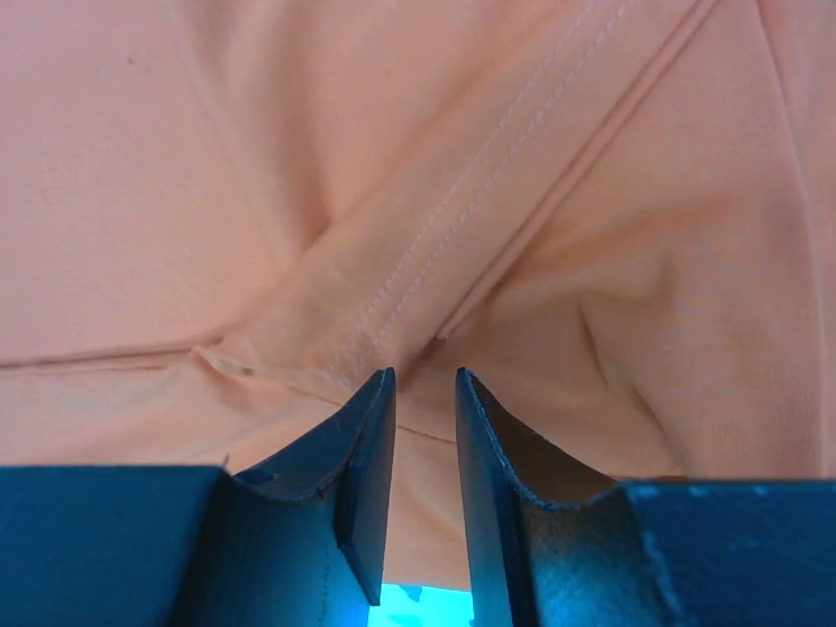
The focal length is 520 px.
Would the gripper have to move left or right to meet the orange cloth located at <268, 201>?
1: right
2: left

2

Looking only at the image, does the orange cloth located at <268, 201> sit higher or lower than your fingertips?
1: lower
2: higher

2

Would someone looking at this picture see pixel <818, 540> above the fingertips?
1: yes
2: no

2

